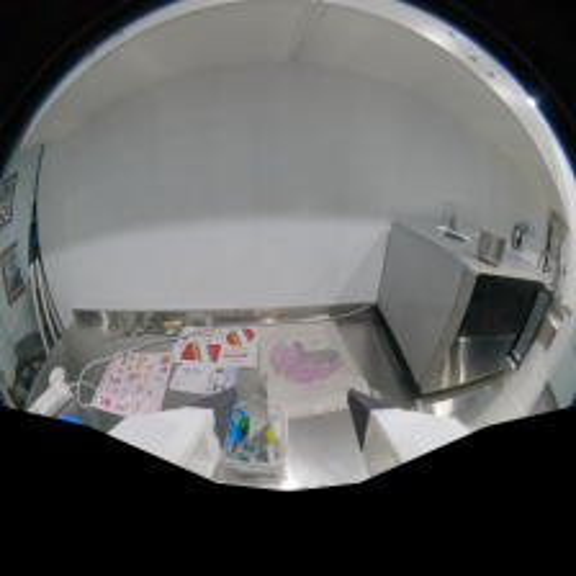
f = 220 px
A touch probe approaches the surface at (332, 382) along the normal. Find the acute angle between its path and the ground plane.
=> Around 89 degrees
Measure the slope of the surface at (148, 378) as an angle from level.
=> Around 0 degrees
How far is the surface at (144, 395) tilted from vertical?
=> Around 89 degrees
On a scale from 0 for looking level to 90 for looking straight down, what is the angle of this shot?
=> Around 26 degrees
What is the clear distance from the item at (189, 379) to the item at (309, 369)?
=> Around 56 millimetres
